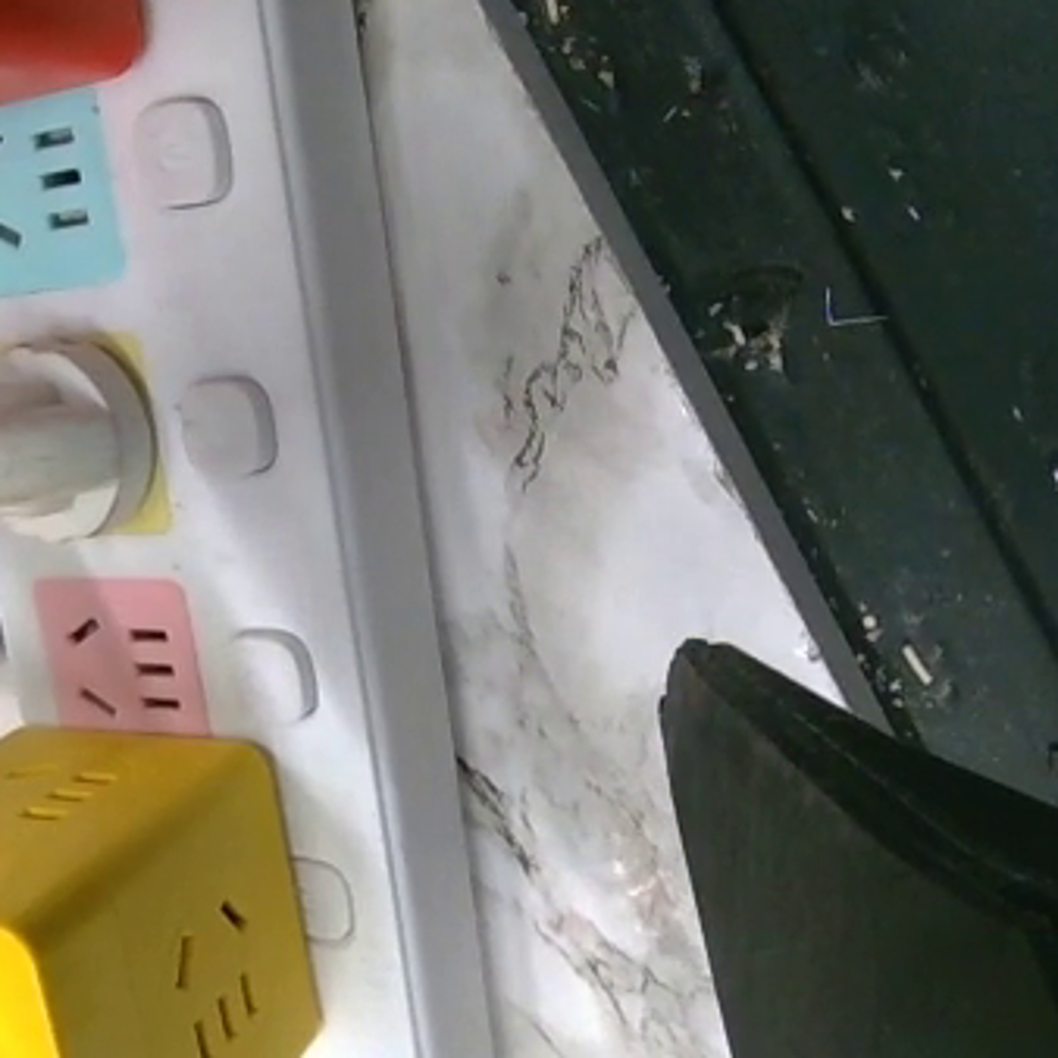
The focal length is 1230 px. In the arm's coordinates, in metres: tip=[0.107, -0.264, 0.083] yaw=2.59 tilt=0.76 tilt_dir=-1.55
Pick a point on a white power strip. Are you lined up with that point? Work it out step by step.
White power strip: at (270, 618)
Going straight down, the gripper lands at: (518, 535)
Offset right in the image ≈ -0.031 m
Offset up in the image ≈ -0.009 m
Image right, in the arm's axes = (cos(yaw), sin(yaw)) = (cos(2.59), sin(2.59)) = (-0.852, 0.524)
Image up, in the arm's axes = (-sin(yaw), cos(yaw)) = (-0.524, -0.852)
Move = offset right × image right + offset up × image up = -0.031 × (-0.852, 0.524) + (-0.009) × (-0.524, -0.852) = (0.031, -0.009) m
New position = tip + move = (0.107, -0.264) + (0.031, -0.009) = (0.138, -0.273) m
Distance to move = √(0.031² + (-0.009)²) = 0.032 m
Lined up (within 0.02 m)? 0.032 ≥ 0.02, so no
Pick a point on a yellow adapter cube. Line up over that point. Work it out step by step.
Yellow adapter cube: at (101, 921)
Going straight down, the gripper lands at: (518, 535)
Offset right in the image ≈ -0.031 m
Offset up in the image ≈ -0.040 m
Image right, in the arm's axes = (cos(yaw), sin(yaw)) = (cos(2.59), sin(2.59)) = (-0.852, 0.524)
Image up, in the arm's axes = (-sin(yaw), cos(yaw)) = (-0.524, -0.852)
Move = offset right × image right + offset up × image up = -0.031 × (-0.852, 0.524) + (-0.040) × (-0.524, -0.852) = (0.047, 0.018) m
New position = tip + move = (0.107, -0.264) + (0.047, 0.018) = (0.154, -0.246) m
Distance to move = √(0.047² + 0.018²) = 0.050 m
Lined up before the move (within 0.02 m)? 0.050 ≥ 0.02, so no
